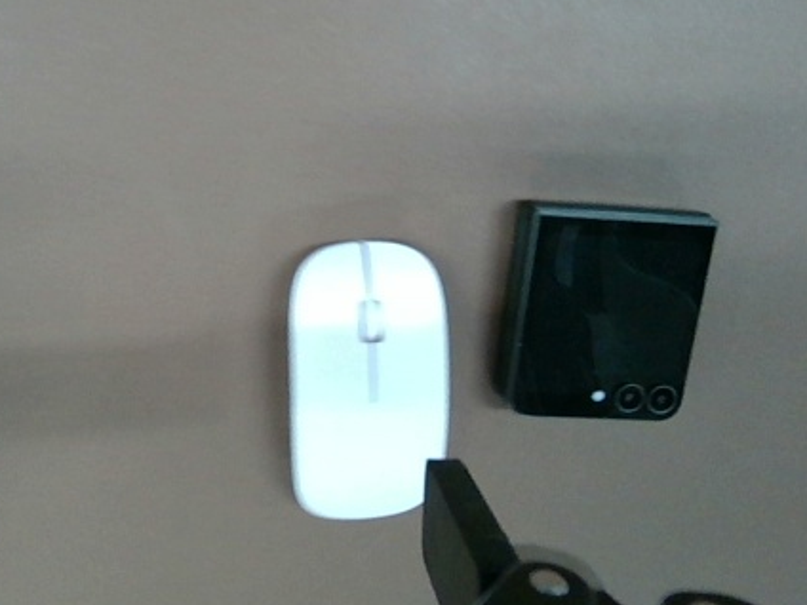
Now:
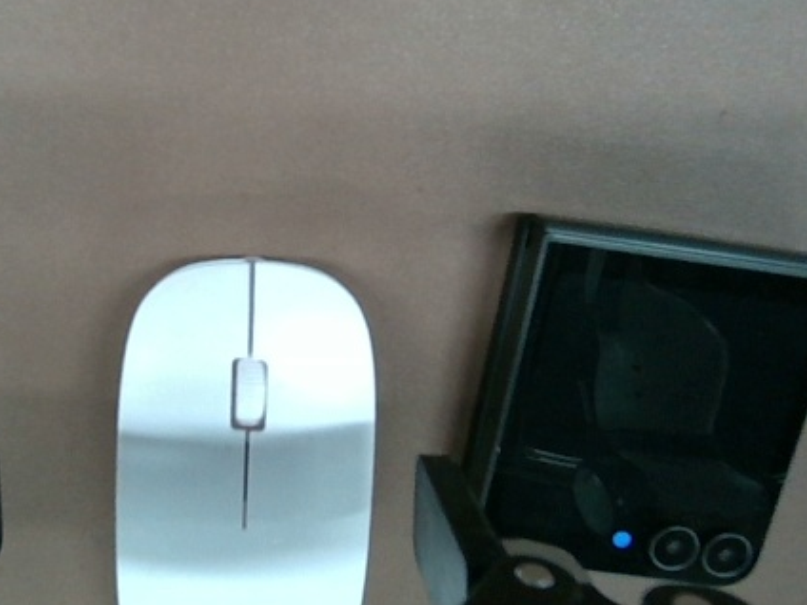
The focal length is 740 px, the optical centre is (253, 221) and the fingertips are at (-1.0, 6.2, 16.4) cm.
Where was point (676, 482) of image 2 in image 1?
[629, 357]
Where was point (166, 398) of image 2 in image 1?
[319, 330]
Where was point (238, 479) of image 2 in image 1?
[366, 372]
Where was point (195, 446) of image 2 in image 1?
[338, 357]
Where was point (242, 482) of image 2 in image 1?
[368, 373]
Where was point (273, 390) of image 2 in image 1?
[384, 318]
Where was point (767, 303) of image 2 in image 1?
[671, 242]
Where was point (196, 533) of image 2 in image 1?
[343, 407]
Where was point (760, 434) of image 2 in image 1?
[674, 324]
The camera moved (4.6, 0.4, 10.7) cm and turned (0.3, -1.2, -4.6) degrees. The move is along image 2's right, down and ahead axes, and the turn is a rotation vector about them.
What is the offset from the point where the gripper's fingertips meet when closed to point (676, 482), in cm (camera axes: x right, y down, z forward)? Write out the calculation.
In image 1: (629, 357)
Lens distortion: small
Corrected for the turn = (629, 357) rotated by (-0.3, 1.2, 4.6) degrees = (637, 393)
Shift in y = 393 - 482 = -89 px
Pixels from centre = 393 - 221 = 172 px
Depth = (focal length * move down - pixels from centre * move ahead) / shift = (740 * 0.4 - 172 * 10.7) / (-89) = (296 - 1840.4) / (-89) = -1544.4 / (-89) = 17.4 cm
Right of the camera = (x - centre x) * depth / focal length = (676 - 253) * 17.4 / 740 = 9.9 cm
Down from the camera = (y - centre y) * depth / focal length = (482 - 221) * 17.4 / 740 = 6.1 cm
From the fingertips = (right, down, depth) - fingertips = (9.9, 6.1, 17.4) - (-1.0, 6.2, 16.4) = (10.9, -0.1, 1.0) cm
Is that point where the fingertips would close? no
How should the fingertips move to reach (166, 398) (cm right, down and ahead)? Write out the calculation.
In image 1: (319, 330)
Lens distortion: small
Corrected for the turn = (319, 330) rotated by (-0.3, 1.2, 4.6) degrees = (326, 340)
Shift in x = 326 - 166 = 160 px
Pixels from centre = 326 - 253 = 73 px
Depth = (focal length * move right - pixels from centre * move ahead) / shift = (740 * 4.6 - 73 * 10.7) / 160 = (3404 - 781.1) / 160 = 2622.9 / 160 = 16.4 cm
Right of the camera = (x - centre x) * depth / focal length = (166 - 253) * 16.4 / 740 = -1.9 cm
Down from the camera = (y - centre y) * depth / focal length = (398 - 221) * 16.4 / 740 = 3.9 cm
From the fingertips = (right, down, depth) - fingertips = (-1.9, 3.9, 16.4) - (-1.0, 6.2, 16.4) = (-0.9, -2.3, 0.0) cm
Is that point where the fingertips would close? no
